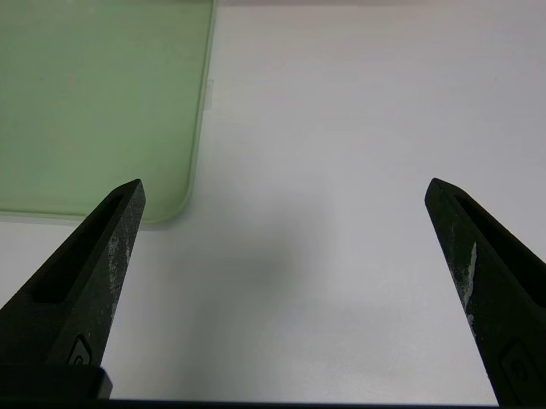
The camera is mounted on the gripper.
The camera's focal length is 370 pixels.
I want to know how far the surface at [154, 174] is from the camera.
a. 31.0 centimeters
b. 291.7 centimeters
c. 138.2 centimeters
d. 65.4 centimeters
a
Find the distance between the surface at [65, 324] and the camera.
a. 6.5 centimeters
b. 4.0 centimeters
a
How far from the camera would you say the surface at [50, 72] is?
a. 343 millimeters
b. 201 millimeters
a
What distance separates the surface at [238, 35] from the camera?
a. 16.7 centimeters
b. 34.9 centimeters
b
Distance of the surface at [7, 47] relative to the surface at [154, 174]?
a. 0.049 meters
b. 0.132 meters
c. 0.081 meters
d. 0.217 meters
d
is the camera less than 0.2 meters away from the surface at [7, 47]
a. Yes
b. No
b
